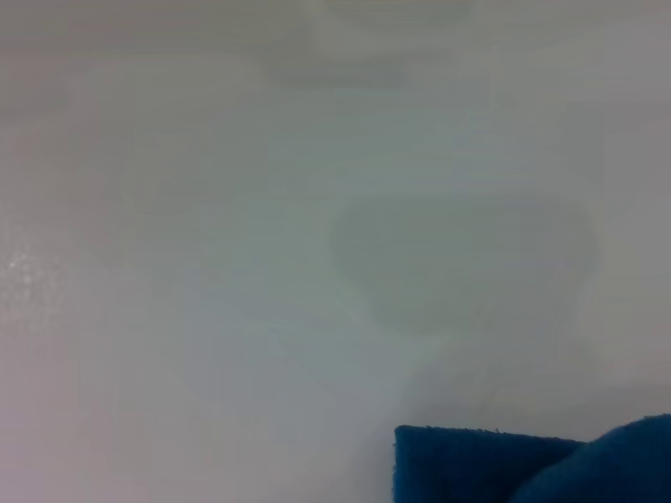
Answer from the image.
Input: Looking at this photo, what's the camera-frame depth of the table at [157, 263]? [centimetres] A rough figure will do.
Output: 23 cm
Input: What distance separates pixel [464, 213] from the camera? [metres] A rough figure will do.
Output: 0.24 m
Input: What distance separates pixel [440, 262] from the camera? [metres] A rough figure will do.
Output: 0.23 m
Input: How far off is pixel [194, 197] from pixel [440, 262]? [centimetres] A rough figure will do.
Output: 10 cm
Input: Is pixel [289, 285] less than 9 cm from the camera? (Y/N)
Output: N
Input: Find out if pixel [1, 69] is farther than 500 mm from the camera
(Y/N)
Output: N
